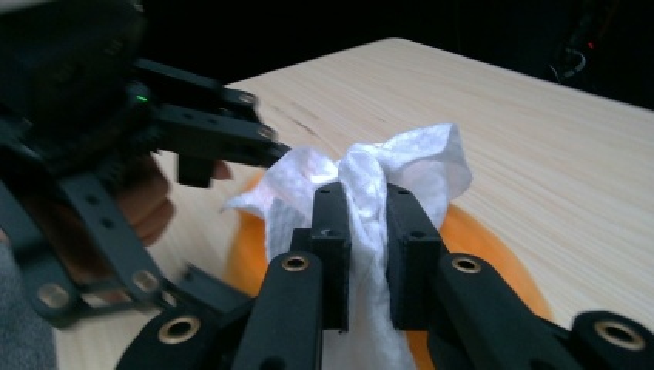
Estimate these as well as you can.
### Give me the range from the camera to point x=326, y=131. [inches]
15.2 in

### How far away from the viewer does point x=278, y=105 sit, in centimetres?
44.1 cm

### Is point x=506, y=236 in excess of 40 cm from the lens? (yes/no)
No

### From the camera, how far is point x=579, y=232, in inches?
10.1 in

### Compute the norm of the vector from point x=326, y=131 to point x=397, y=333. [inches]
12.7 in

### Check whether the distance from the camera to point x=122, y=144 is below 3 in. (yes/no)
No

